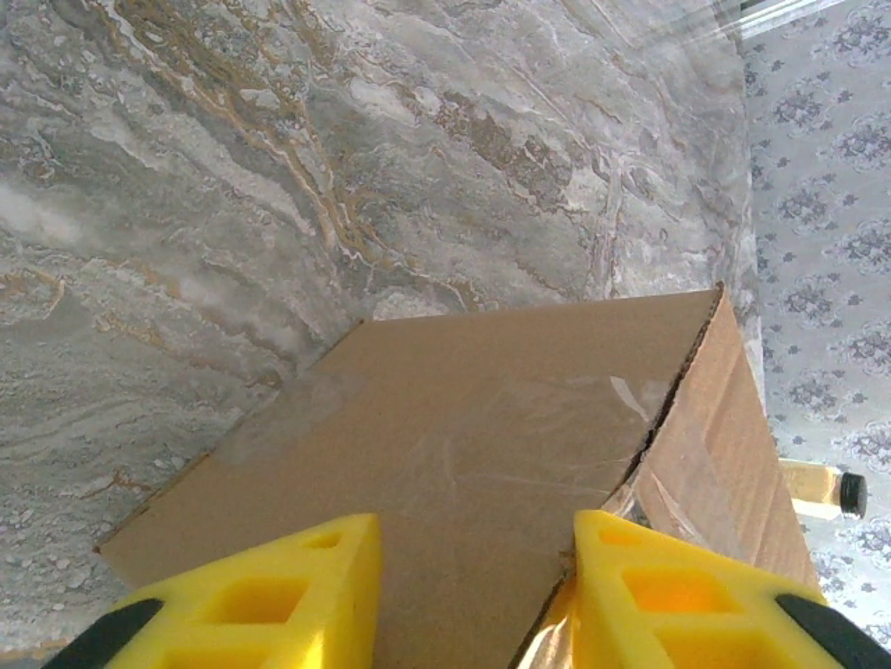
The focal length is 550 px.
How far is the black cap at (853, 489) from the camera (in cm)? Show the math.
Actual span ≈ 3.8 cm
Opposite edges: (853, 474), (853, 516)
Apparent span = 516 - 474 = 42 px
Depth = focal length × actual span / apparent span = 550 × 3.8 / 42 = 49.8 cm
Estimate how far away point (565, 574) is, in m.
0.081
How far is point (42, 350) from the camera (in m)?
0.171
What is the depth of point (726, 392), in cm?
13.0
